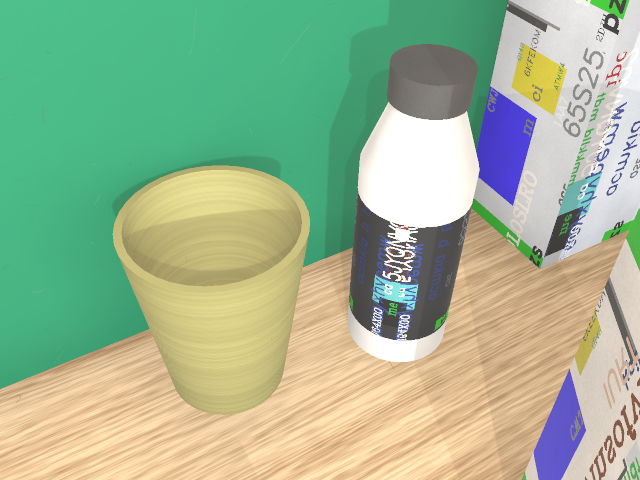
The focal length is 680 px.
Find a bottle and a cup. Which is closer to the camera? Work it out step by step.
Bottle: at (413, 204), depth ≈ 24.6 cm
Cup: at (215, 247), depth ≈ 29.0 cm
Comparison: 24.6 < 29.0
Closer: bottle
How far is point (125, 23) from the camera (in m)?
0.23
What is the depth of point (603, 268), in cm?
35.5
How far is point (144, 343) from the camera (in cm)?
31.1
